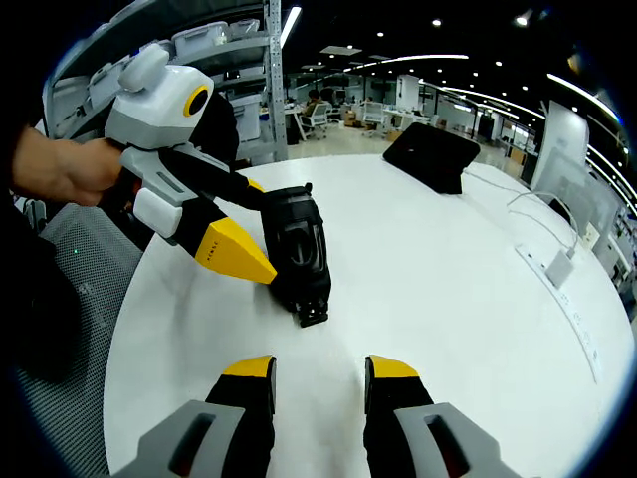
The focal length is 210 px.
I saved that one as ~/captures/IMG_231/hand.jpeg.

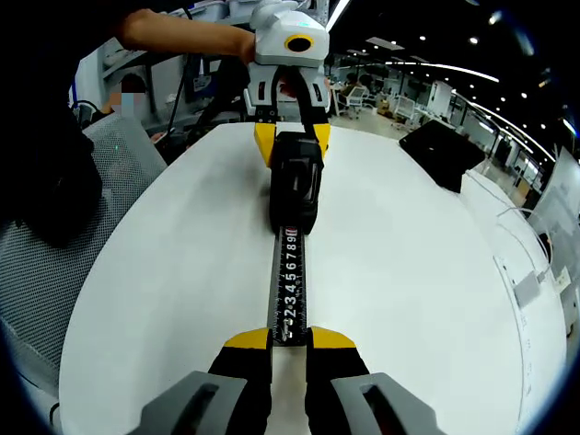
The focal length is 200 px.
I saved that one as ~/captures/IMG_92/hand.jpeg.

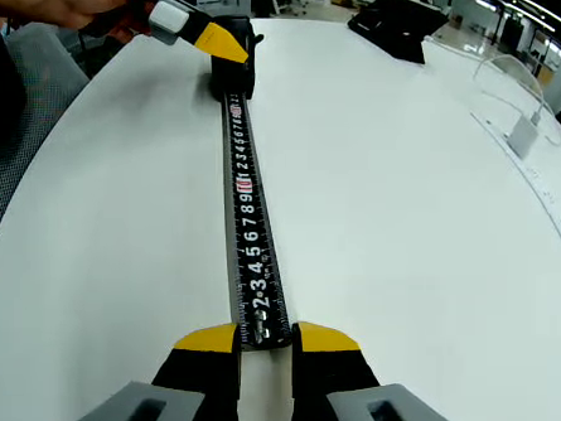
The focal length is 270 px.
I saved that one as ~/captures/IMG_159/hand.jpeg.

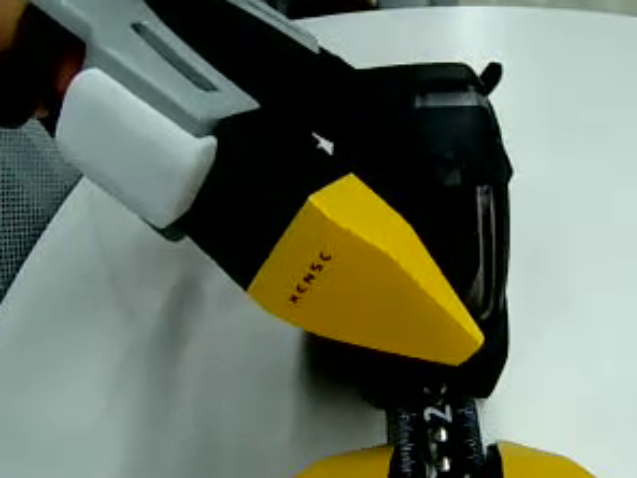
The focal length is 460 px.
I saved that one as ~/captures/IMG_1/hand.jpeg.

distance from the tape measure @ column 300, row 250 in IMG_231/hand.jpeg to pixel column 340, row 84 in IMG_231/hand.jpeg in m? 6.210 metres.
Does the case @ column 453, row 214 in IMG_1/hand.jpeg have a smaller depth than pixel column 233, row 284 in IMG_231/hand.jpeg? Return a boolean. True
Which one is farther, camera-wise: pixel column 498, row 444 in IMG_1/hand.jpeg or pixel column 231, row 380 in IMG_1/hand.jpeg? Pixel column 231, row 380 in IMG_1/hand.jpeg.
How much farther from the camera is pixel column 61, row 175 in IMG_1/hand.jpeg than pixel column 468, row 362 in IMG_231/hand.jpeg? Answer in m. 0.165 metres.
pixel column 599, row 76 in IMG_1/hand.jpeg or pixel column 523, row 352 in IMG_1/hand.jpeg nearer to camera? Pixel column 523, row 352 in IMG_1/hand.jpeg.
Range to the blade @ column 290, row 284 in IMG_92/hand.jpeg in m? 0.139 metres.
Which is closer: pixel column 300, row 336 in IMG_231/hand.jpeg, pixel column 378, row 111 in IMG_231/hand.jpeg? Pixel column 300, row 336 in IMG_231/hand.jpeg.
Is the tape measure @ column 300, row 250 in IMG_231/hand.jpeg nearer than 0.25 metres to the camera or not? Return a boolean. True
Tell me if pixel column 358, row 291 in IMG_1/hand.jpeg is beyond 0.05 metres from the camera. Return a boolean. True
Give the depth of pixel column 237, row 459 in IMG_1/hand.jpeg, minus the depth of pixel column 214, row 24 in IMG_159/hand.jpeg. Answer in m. -0.045 metres.
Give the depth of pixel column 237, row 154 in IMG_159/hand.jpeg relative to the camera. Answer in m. 0.194 metres.
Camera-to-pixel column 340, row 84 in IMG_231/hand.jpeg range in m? 4.328 metres.
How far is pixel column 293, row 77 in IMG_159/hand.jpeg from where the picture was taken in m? 0.305 metres.
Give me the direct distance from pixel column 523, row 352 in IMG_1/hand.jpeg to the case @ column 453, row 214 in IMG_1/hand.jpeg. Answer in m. 0.075 metres.
